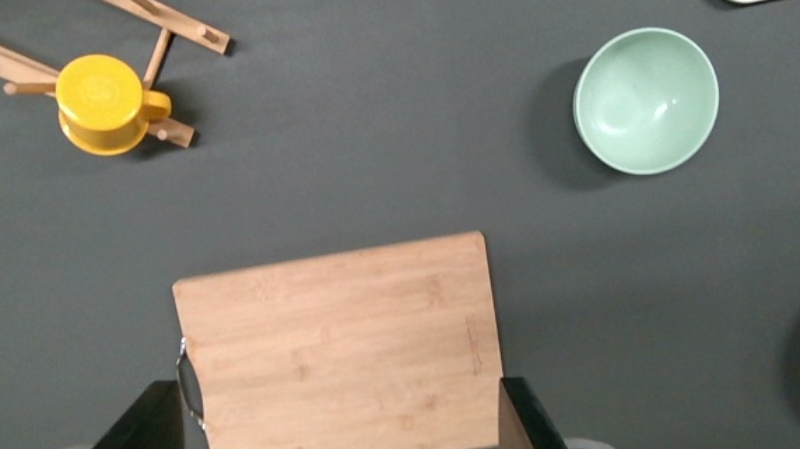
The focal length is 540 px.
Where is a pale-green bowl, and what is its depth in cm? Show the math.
Pixel: (646, 102)
Endpoints: (646, 28), (646, 175)
Size in the image = 175 − 28 = 147 px
Real size ≈ 13.7 cm
Depth = focal length × real size / size in the image = 540 × 13.7 / 147 = 50.3 cm
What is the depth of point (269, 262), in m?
0.577
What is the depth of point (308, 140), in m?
0.560
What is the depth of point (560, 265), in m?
0.579
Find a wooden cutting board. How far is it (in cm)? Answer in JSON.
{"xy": [343, 351], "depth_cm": 57.9}
